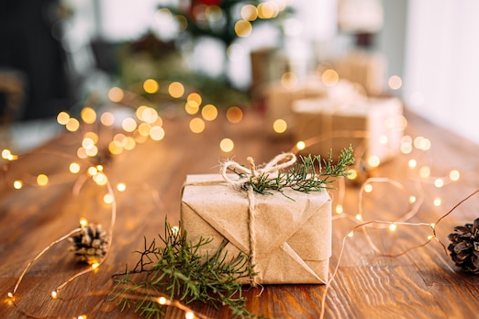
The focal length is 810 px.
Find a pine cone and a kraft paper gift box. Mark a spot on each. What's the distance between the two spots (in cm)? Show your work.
Pine cone: pixel (478, 247), depth ≈ 62.4 cm
Kraft paper gift box: pixel (272, 227), depth ≈ 60.1 cm
Offset across the image ≈ 16.0 cm
Depth offset = 62.4 − 60.1 = 2.3 cm
Total distance = √(offset across the image² + depth offset²) = √(16.0² + 2.3²) = 16.2 cm
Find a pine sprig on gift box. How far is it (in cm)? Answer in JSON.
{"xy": [188, 279], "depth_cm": 58.5}
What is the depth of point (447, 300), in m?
0.592
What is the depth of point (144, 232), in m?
0.749
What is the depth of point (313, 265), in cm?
61.6
